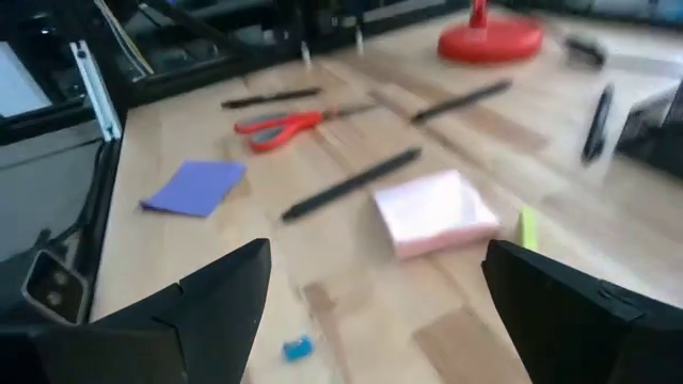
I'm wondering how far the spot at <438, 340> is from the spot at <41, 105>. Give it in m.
Roughly 0.683 metres in a straight line.
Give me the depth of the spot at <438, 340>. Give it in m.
Around 0.192 metres.
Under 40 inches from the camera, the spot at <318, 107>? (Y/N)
Y.
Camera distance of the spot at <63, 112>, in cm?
Depth: 52.2 centimetres.
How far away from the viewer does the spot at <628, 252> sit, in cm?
It's roughly 21.8 centimetres from the lens.
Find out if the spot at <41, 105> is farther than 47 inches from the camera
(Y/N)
N.
